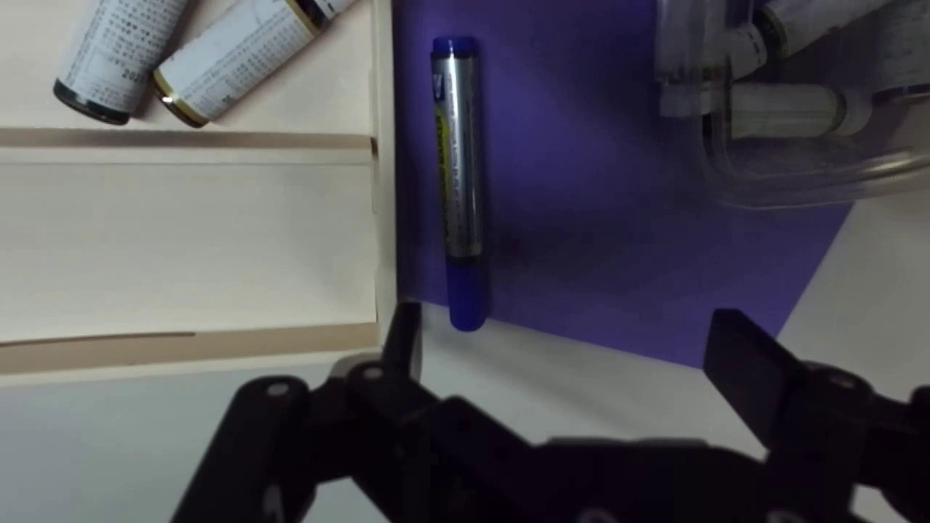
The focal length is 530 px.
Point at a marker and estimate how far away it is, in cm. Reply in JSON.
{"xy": [456, 48], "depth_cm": 20.7}
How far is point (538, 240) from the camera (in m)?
0.26
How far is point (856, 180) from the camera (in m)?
0.24
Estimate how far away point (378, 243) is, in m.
0.22
